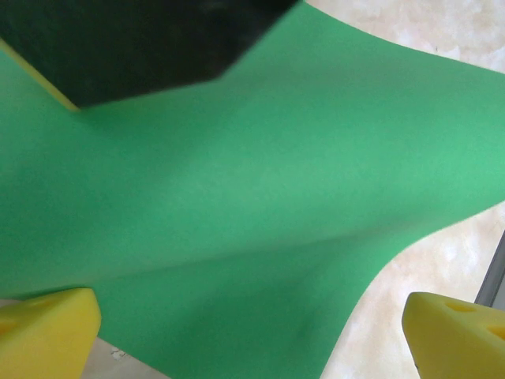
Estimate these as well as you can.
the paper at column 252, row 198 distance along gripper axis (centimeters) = 2.6
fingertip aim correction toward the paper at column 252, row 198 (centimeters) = 0.1 right, 2.3 up
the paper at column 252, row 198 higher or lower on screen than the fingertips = higher
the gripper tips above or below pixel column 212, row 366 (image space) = above
